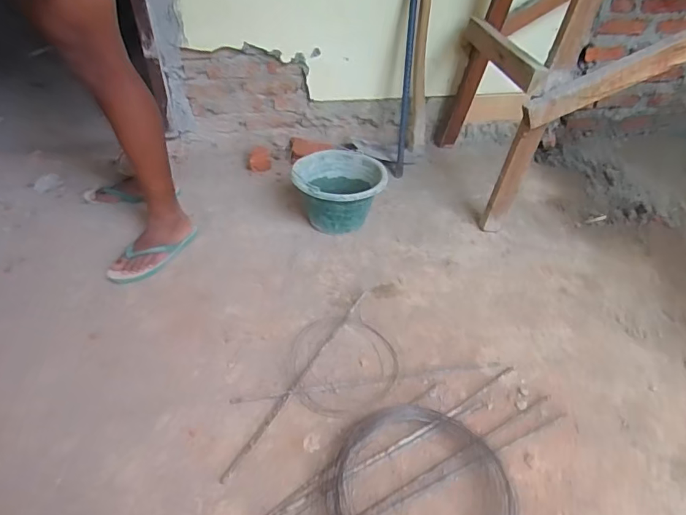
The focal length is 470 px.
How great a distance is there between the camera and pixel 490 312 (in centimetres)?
109.0

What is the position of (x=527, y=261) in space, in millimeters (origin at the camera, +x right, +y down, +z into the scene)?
(492, 11, 1247)

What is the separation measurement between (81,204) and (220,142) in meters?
0.499

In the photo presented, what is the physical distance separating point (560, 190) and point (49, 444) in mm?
1505

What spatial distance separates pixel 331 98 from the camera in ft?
5.287

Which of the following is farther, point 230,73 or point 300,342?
point 230,73

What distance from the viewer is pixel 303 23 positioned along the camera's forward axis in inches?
57.28

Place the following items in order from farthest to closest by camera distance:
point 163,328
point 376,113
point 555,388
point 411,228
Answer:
point 376,113
point 411,228
point 163,328
point 555,388

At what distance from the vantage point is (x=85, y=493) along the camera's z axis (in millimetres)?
752

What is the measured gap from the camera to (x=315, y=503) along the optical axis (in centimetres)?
74.2

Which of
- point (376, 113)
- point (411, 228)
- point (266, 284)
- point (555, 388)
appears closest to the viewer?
point (555, 388)

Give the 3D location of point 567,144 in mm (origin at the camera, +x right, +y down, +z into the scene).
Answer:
(808, -405, 1696)

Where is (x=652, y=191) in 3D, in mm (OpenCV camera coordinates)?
(998, -210, 1517)

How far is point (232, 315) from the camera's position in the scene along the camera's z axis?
1075 millimetres

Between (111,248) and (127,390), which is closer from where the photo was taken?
(127,390)

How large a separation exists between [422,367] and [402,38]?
1.069 m

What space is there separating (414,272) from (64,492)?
33.69 inches

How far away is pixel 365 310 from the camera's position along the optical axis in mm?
1083

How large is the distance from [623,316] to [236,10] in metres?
1.352

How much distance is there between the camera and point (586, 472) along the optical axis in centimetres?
80.3

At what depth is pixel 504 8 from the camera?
4.641 ft

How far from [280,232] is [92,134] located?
934 mm
